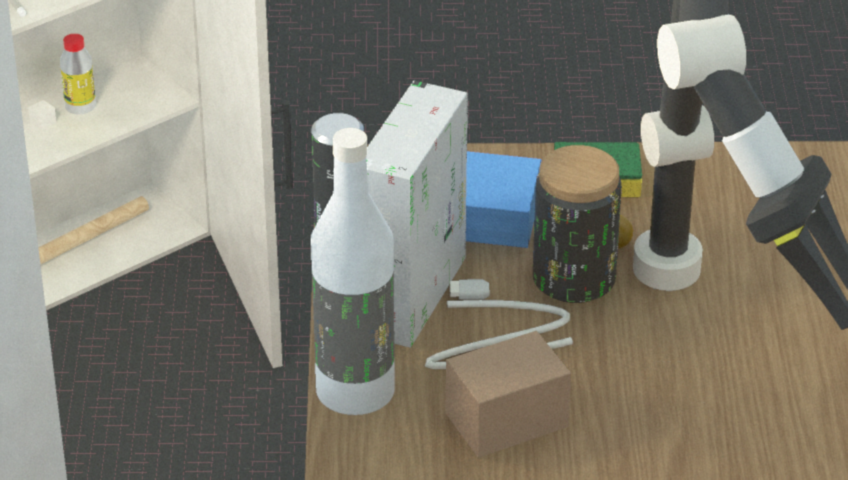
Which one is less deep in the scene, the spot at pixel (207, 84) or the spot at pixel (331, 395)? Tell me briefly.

Should be the spot at pixel (331, 395).

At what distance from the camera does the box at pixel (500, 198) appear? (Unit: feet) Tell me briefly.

It's about 8.4 feet away.

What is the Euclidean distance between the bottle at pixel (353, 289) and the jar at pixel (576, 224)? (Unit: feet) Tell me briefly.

Estimated: 0.9 feet.

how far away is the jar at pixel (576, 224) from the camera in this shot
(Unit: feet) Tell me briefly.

Somewhere near 8.0 feet.

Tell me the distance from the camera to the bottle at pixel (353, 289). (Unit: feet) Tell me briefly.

7.5 feet.

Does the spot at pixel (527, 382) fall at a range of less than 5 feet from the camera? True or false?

False.

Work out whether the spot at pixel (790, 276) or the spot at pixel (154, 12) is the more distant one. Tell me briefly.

That would be the spot at pixel (154, 12).

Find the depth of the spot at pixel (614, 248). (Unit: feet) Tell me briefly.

Around 8.2 feet.

